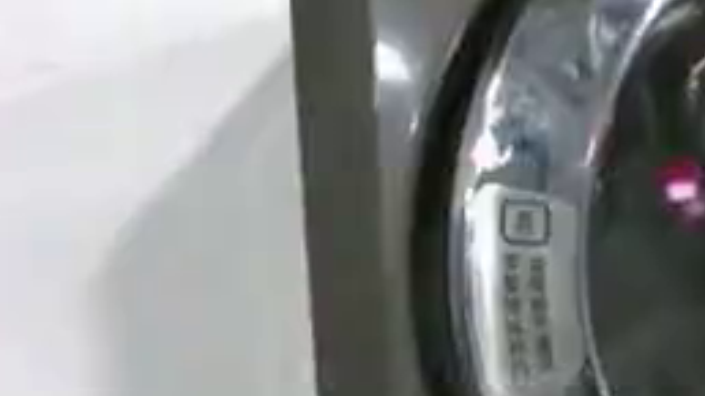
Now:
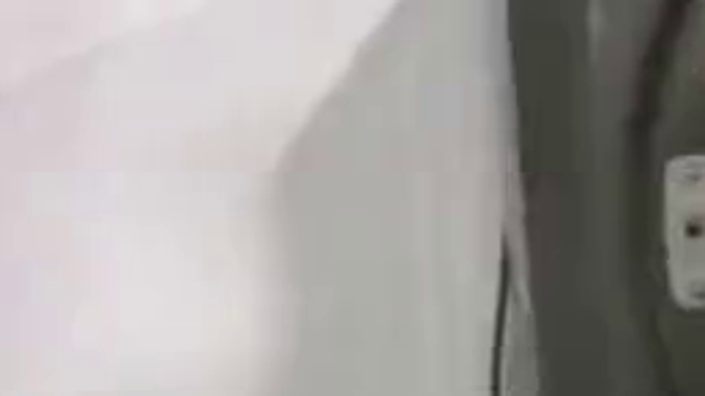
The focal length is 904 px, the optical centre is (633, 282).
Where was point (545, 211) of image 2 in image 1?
[331, 265]
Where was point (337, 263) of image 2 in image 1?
[172, 355]
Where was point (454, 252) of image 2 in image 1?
[300, 344]
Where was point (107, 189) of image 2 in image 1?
out of view
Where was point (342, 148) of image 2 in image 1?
[183, 236]
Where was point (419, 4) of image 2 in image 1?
[271, 95]
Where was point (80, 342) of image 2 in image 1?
out of view
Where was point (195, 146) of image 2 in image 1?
[19, 231]
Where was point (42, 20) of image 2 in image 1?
out of view
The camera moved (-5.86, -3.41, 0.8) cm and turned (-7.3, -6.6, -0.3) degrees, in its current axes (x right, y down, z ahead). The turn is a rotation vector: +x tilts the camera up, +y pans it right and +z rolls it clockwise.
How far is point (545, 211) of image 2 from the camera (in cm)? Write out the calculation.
Same point in image 1: (331, 265)
Lens distortion: small
Without the rotation = (331, 265) rotated by (7.3, 6.6, 0.3) degrees = (441, 150)
Parallax in x = 441 - 545 = -104 px
Pixels from centre = 441 - 633 = -192 px
Depth = (focal length * move right - pixels from centre * move ahead) / parallax = (904 * (-5.86) - (-192) * 0.8) / (-104) = (-5297.44 - (-153.6)) / (-104) = -5143.84 / (-104) = 49.5 cm
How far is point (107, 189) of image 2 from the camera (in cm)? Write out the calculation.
Same point in image 1: out of view, so can't triangulate
Estimated depth: about 110.5 cm
